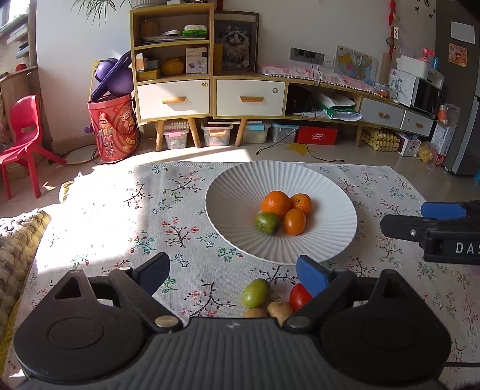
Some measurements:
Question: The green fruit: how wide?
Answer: about 34 mm

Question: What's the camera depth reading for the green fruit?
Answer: about 210 mm

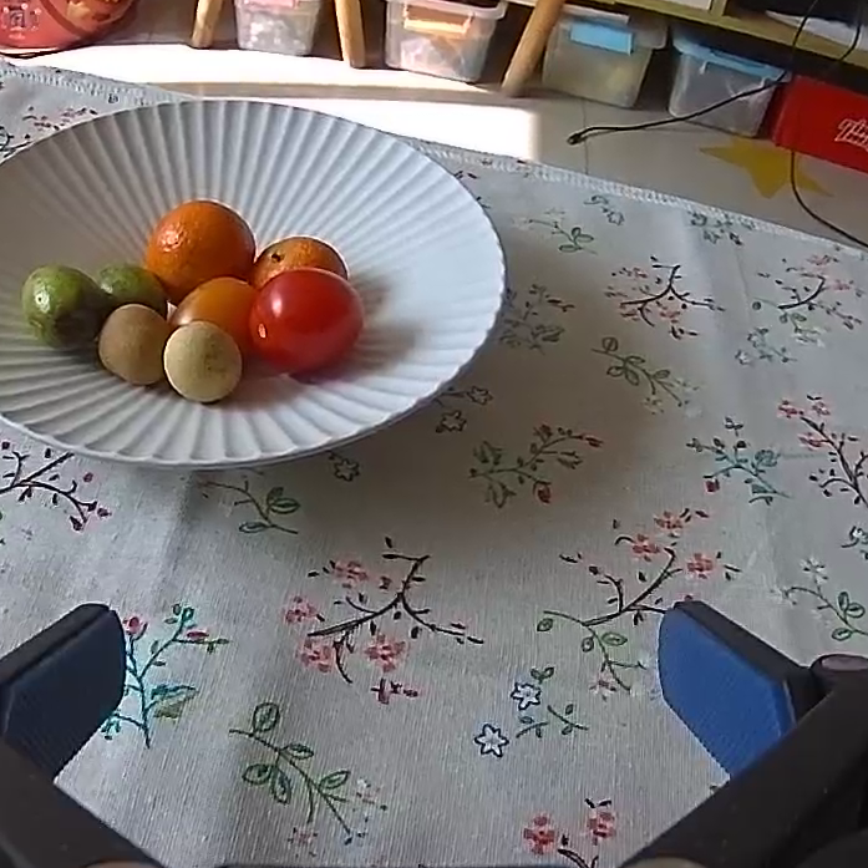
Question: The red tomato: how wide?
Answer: about 37 mm

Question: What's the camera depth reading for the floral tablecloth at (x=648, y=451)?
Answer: about 335 mm

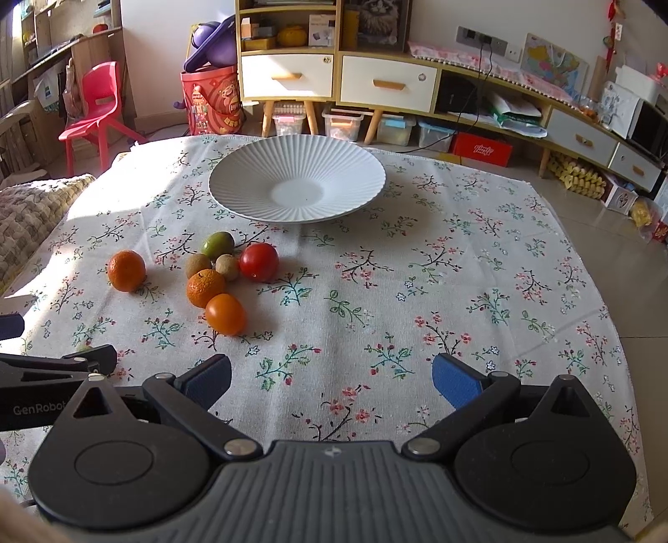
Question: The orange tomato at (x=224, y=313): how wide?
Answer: about 38 mm

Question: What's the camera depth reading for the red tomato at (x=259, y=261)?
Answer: about 272 mm

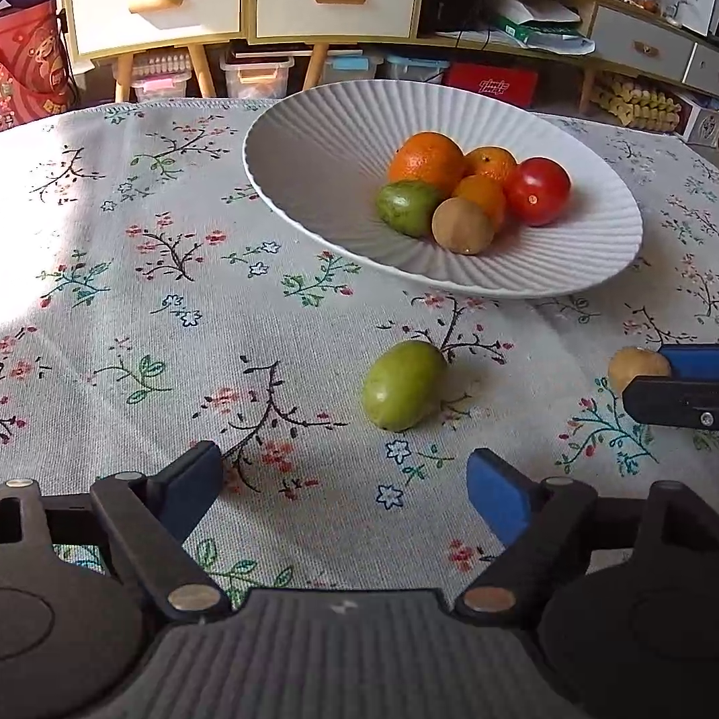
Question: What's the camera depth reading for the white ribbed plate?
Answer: about 190 mm

